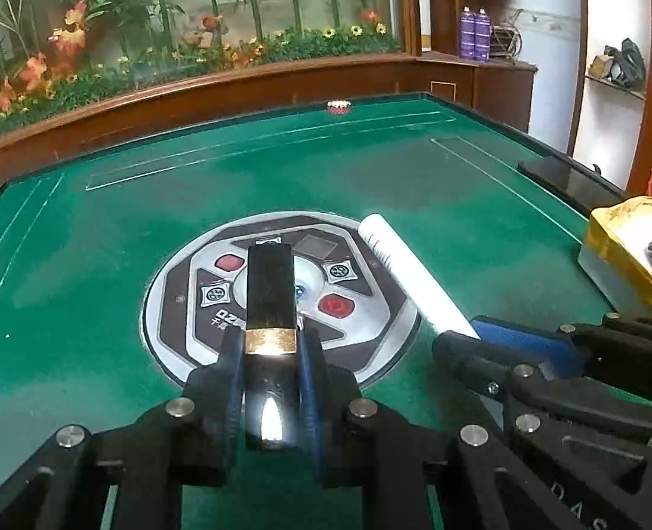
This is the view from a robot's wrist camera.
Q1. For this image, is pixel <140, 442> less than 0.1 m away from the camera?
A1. yep

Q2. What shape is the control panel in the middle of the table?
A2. The control panel is round.

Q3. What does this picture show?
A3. Black gripper jaws hold a shiny black tube with a gold band over a green game table with a central control panel, with a white cylinder nearby and flowers behind.

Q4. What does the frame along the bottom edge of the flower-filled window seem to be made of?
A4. It seems to be made of brown wood.

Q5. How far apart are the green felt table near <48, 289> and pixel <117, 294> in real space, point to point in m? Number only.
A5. 0.076

